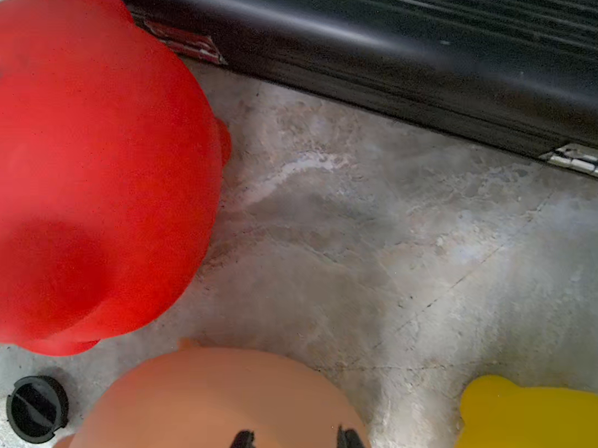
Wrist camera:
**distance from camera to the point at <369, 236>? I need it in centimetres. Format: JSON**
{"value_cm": 18.2}

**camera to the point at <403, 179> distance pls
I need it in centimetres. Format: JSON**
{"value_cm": 18.1}

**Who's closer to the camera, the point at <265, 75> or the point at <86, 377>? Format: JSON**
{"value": "point at <265, 75>"}

